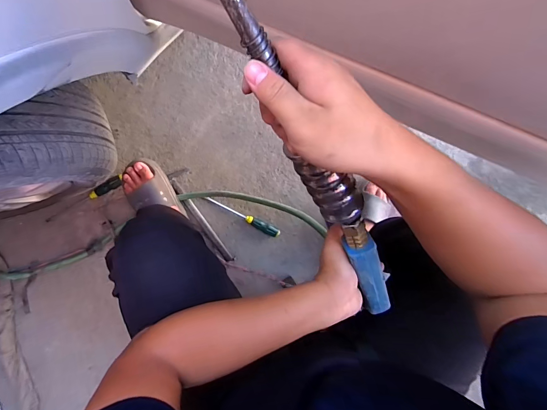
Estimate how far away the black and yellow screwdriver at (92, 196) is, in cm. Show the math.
Opposite edges: (46, 219), (122, 179)
Physical span across the view ≈ 24.0 cm
Span in the image = √((122 − 46)² + (219 − 179)²) = 86 px
Focal length ≈ 320 px
Depth = focal length × physical span ÷ span in the image = 320 × 24.0 ÷ 86 = 89.3 cm
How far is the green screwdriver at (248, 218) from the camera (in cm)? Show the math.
Opposite edges: (205, 198), (279, 234)
Physical span across the view ≈ 24.0 cm
Span in the image = √((279 − 205)² + (234 − 198)²) = 82 px
Depth = focal length × physical span ÷ span in the image = 320 × 24.0 ÷ 82 = 93.7 cm
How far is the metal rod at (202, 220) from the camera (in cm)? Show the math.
Opposite edges: (171, 180), (229, 261)
Physical span across the view ≈ 28.6 cm
Span in the image = √((229 − 171)² + (261 − 180)²) = 100 px
Depth = focal length × physical span ÷ span in the image = 320 × 28.6 ÷ 100 = 91.5 cm
